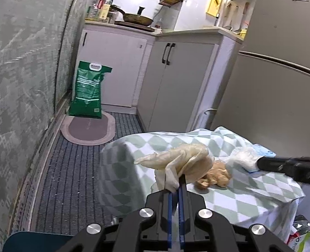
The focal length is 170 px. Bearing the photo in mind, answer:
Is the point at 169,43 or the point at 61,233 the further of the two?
the point at 169,43

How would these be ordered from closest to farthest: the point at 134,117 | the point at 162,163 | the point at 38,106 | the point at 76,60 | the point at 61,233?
the point at 162,163, the point at 61,233, the point at 38,106, the point at 76,60, the point at 134,117

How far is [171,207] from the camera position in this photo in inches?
3.46

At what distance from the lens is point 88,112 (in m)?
1.245

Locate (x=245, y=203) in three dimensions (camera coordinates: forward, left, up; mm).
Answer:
(175, -109, -95)

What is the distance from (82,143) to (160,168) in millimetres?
939

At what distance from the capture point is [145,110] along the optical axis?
4.055 feet

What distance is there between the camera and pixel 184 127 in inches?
27.32

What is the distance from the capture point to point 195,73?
0.655 metres

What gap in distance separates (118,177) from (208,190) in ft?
0.494

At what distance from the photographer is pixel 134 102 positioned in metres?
1.485

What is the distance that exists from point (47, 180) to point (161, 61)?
885 mm

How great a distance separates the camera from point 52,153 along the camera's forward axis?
79.1 centimetres

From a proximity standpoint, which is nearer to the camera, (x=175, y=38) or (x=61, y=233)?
(x=61, y=233)

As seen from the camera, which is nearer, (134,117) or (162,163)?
(162,163)

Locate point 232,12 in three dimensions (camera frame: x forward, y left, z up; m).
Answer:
(1.124, -0.622, 0.984)

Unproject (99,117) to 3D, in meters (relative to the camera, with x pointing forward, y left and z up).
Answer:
(1.289, 0.434, 0.072)

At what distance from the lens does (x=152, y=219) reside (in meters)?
0.076

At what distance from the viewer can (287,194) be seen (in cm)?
19.7

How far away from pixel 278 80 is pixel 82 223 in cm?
77.7

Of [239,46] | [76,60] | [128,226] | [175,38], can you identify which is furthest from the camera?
[76,60]

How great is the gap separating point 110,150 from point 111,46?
1.154m

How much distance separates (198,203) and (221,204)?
0.109 meters
